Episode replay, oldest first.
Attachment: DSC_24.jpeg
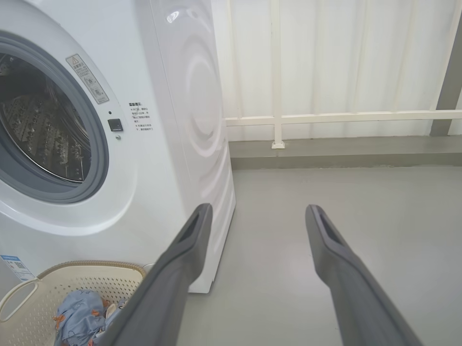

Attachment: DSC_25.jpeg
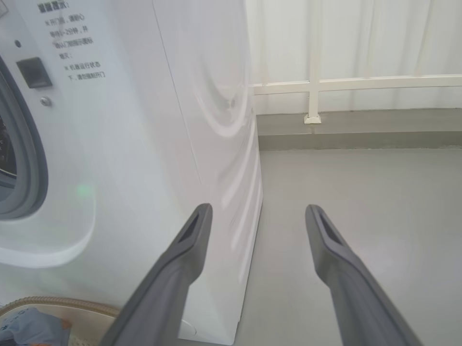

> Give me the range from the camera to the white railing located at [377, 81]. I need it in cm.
81.7 cm
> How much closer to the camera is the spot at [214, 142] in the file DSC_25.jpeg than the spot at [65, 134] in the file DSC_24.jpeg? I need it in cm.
38.6 cm
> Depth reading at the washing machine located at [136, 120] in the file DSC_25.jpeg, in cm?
16.7 cm
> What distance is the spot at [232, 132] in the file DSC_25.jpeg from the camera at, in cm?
36.9 cm
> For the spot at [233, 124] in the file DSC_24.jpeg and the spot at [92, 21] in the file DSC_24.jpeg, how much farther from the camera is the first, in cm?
88.2 cm
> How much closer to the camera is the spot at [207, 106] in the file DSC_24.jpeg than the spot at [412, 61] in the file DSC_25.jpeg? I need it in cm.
20.5 cm
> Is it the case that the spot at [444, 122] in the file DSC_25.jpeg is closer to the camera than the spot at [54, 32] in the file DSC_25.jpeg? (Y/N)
N
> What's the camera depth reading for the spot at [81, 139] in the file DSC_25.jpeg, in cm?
19.3 cm
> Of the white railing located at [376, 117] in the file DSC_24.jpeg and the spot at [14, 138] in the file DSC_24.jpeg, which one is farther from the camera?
the white railing located at [376, 117] in the file DSC_24.jpeg
